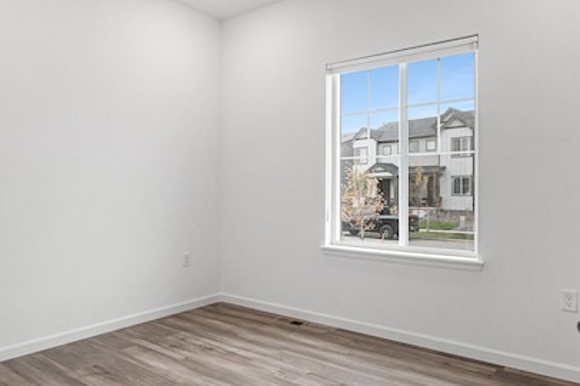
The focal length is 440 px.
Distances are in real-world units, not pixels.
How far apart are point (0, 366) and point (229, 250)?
201cm

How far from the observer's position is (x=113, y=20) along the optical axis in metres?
3.57

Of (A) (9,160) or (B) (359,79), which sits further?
(B) (359,79)

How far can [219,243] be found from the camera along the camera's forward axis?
444 centimetres

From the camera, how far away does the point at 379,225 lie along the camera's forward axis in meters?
3.49

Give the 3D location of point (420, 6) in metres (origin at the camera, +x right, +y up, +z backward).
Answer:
(0.94, 1.34, -3.12)

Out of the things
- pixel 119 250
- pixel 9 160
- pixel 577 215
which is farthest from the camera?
pixel 119 250

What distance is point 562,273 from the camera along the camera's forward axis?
2.55m

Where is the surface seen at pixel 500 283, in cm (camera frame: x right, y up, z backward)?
(135, -58, -276)

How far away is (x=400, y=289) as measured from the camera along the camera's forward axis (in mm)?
3203

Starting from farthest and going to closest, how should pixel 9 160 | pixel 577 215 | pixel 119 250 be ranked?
pixel 119 250 > pixel 9 160 > pixel 577 215

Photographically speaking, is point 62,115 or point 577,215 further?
point 62,115

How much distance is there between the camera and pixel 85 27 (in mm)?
3389

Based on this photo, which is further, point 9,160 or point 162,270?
point 162,270

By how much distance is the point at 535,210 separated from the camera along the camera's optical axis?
264 cm

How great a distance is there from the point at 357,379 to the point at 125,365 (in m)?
1.48

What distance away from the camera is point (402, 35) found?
3213mm

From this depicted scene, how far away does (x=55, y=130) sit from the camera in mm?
3218

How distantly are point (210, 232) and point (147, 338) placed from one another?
1.24 metres

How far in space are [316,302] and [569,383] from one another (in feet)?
6.09

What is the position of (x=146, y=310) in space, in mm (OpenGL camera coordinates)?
(-1215, -1002, -3818)

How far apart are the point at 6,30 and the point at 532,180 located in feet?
11.5

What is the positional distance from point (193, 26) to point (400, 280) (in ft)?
9.74
